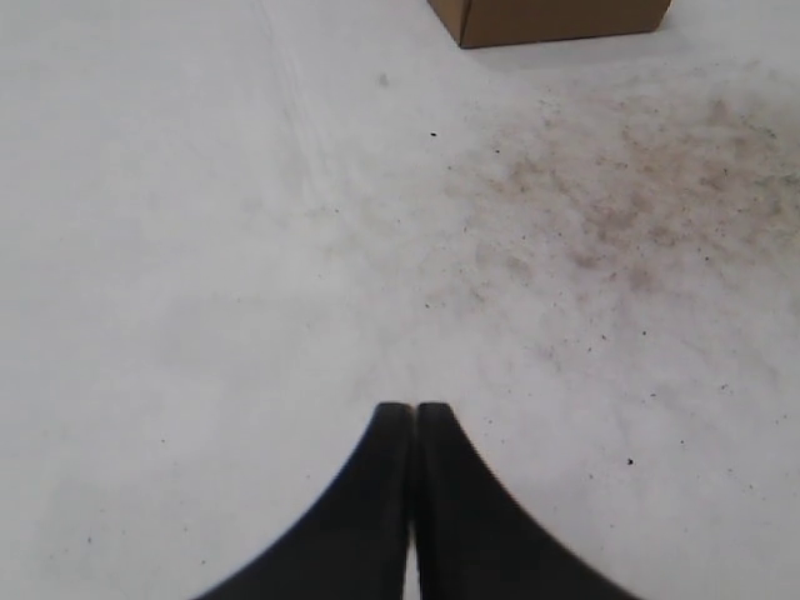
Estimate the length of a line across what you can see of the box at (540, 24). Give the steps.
Actual size ~ 15.3 cm
Edge pixels: (444, 24), (659, 24)
Size in the image = 659 - 444 = 215 px
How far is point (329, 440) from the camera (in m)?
0.213
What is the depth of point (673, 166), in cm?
33.7
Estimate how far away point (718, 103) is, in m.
0.384
